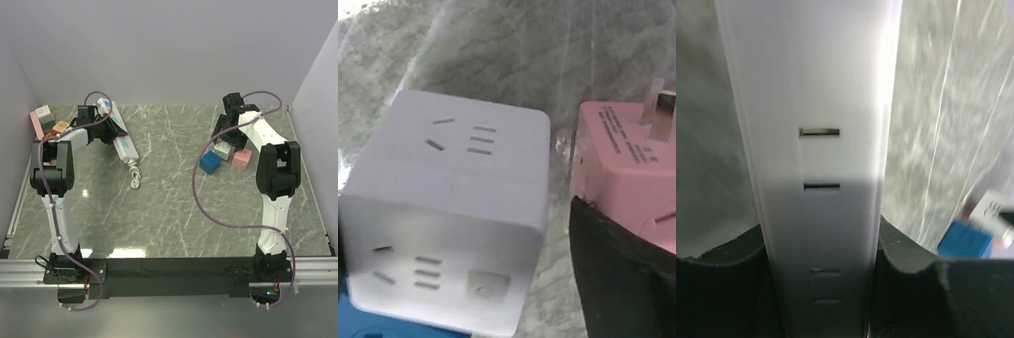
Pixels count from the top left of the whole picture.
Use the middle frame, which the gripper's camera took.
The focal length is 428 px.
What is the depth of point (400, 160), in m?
0.127
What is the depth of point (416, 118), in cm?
14.4
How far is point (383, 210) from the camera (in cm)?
11.9
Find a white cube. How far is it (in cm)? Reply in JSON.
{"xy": [445, 214], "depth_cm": 11.5}
